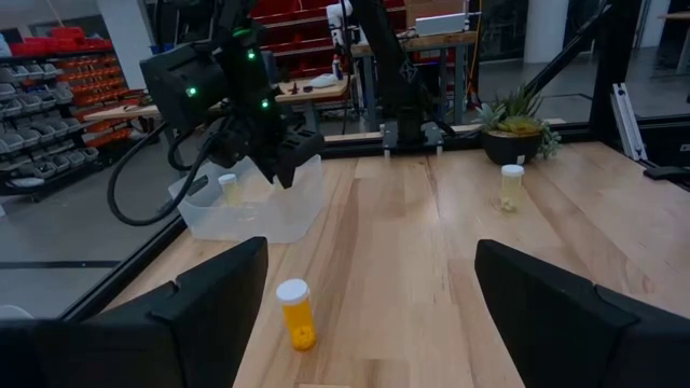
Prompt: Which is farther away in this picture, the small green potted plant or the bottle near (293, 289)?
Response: the small green potted plant

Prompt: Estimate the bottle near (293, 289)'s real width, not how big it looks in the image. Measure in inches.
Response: 0.9 inches

